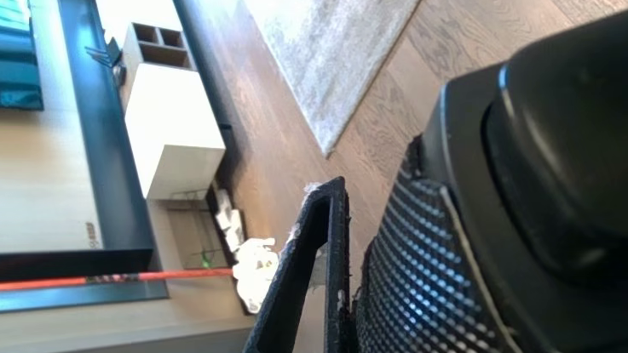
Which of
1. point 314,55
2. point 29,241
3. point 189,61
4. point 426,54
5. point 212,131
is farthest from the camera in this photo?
point 189,61

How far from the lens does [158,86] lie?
3.067 m

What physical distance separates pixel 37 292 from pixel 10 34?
1.922 m

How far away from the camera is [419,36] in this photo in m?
1.810

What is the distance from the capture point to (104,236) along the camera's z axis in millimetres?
2846

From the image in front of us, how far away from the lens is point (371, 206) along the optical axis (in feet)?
6.422

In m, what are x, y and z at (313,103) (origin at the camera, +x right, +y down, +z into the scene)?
(0.000, -0.304, 2.351)

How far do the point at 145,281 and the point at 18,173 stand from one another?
2.943 feet

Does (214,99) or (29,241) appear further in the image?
(214,99)

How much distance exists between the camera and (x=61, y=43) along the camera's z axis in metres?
3.789

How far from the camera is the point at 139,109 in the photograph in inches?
123.73

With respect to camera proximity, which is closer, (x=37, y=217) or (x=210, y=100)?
(x=37, y=217)

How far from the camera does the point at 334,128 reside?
220.6 centimetres

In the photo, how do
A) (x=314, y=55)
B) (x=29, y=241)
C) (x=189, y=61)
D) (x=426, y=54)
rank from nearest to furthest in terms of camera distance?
1. (x=426, y=54)
2. (x=314, y=55)
3. (x=29, y=241)
4. (x=189, y=61)

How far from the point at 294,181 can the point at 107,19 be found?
216.3 centimetres

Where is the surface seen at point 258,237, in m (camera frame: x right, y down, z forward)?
(-0.271, 0.305, 2.750)

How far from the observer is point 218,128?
10.432ft

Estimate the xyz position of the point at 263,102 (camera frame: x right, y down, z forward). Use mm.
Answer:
(-239, -356, 2738)

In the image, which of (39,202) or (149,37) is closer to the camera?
(39,202)

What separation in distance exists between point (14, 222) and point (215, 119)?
113.8cm

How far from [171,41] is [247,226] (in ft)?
4.324

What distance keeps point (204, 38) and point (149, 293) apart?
1.593 m

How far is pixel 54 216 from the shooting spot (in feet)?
9.260
